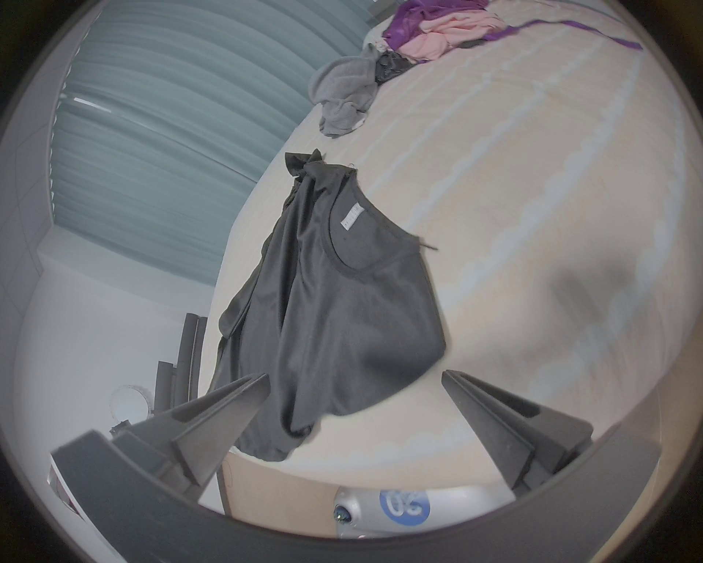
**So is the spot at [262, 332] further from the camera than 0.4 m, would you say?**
no

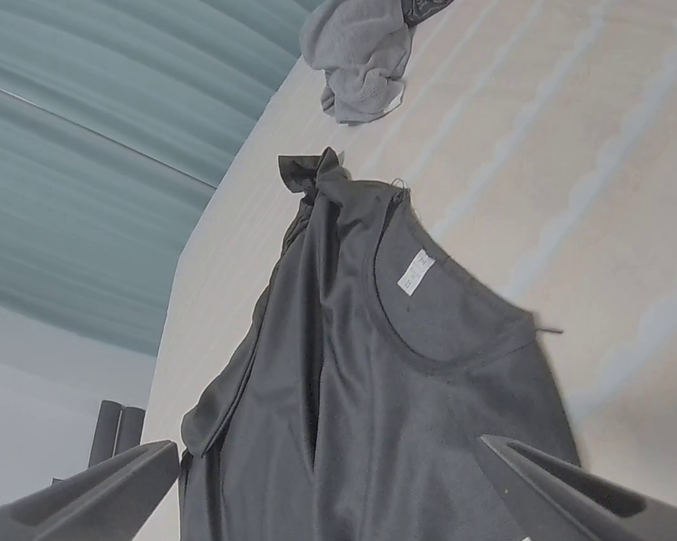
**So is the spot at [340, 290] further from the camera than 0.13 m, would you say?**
yes

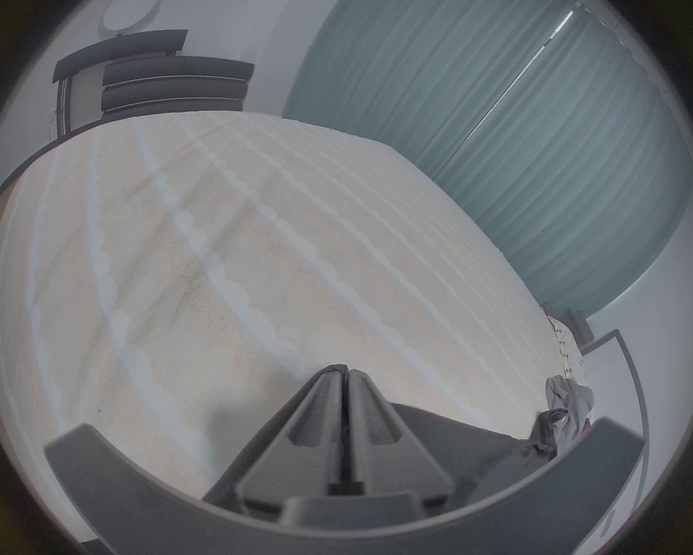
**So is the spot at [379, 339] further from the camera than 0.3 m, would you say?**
no

